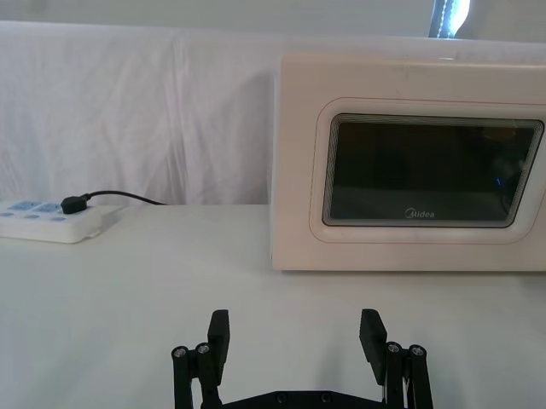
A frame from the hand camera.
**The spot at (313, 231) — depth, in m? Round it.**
Depth: 0.38 meters.

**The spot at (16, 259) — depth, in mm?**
It's about 432 millimeters away.

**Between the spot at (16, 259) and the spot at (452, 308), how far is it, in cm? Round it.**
I'd say 53 centimeters.

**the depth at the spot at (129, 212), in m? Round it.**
It's about 0.58 meters away.

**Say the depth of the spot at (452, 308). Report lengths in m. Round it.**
Depth: 0.36 meters.

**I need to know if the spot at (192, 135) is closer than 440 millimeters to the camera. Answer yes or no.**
no

